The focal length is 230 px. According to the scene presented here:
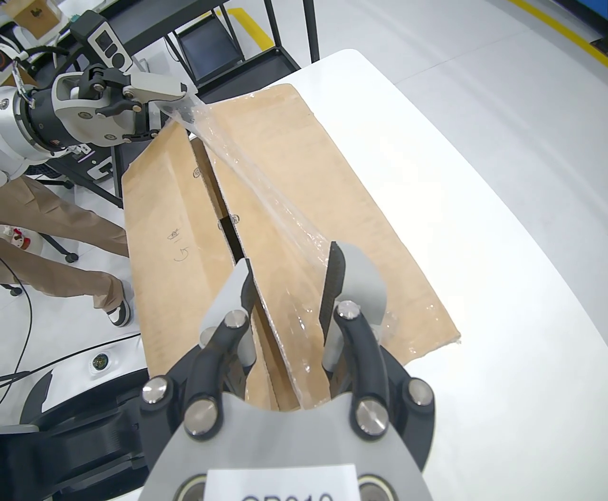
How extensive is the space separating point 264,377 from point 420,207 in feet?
1.076

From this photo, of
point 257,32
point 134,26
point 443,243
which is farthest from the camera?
point 257,32

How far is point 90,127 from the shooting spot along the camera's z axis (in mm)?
217

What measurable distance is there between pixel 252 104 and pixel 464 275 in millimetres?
350

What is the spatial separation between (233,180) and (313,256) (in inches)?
4.16

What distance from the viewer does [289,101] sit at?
25.1 centimetres

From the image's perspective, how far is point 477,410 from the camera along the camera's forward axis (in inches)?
10.32

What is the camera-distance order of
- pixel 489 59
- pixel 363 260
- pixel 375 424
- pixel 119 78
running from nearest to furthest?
pixel 375 424 → pixel 363 260 → pixel 119 78 → pixel 489 59

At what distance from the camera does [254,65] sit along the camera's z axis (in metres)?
0.859

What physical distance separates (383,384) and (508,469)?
0.351 meters

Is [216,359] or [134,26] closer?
[216,359]

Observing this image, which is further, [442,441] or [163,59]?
[163,59]

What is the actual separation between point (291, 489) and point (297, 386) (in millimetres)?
108

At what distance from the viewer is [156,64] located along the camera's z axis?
5.257ft

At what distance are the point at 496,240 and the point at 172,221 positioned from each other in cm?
42.1

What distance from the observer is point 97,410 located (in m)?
0.542

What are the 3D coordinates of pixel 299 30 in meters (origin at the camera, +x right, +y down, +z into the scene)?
(0.003, -1.481, 1.453)

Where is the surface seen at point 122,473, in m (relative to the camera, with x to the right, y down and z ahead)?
(-0.421, 0.534, 0.506)

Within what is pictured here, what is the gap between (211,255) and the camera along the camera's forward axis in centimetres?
20.5

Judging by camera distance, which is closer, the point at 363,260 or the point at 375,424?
the point at 375,424

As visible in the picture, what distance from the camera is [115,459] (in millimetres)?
505

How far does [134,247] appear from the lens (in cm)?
23.5

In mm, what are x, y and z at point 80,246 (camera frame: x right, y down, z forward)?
(-1145, -17, 1157)
